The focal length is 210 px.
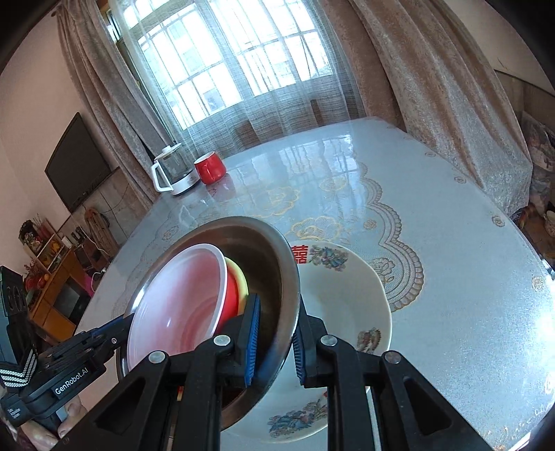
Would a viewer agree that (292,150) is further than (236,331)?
Yes

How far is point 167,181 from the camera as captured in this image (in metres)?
0.67

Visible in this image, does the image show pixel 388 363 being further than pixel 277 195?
No

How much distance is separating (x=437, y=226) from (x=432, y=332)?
154 millimetres

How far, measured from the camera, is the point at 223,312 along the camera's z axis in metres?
0.11

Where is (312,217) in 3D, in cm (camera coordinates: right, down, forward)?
(6.4, -4.1, 34.4)

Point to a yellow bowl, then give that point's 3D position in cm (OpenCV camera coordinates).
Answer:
[239,281], at (-2.0, 2.3, 12.4)

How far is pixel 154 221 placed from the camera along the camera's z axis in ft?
2.09

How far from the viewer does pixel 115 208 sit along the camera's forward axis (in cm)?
143.2

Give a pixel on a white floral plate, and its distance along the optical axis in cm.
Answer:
[350, 302], 16.5 cm

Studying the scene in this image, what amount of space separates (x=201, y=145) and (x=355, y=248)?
1076 mm

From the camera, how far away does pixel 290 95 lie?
858 millimetres

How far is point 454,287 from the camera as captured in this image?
6.56 inches

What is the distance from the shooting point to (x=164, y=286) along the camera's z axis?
0.17m

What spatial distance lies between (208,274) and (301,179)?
356 millimetres

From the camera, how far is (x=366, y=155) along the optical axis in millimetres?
435

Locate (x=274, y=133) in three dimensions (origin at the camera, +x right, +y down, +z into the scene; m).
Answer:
(0.011, -0.561, 0.992)

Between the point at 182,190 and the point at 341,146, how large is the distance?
545mm

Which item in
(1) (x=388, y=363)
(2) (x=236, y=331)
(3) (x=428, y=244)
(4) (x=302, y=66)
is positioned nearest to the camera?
(1) (x=388, y=363)

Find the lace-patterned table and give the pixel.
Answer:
[451, 295]
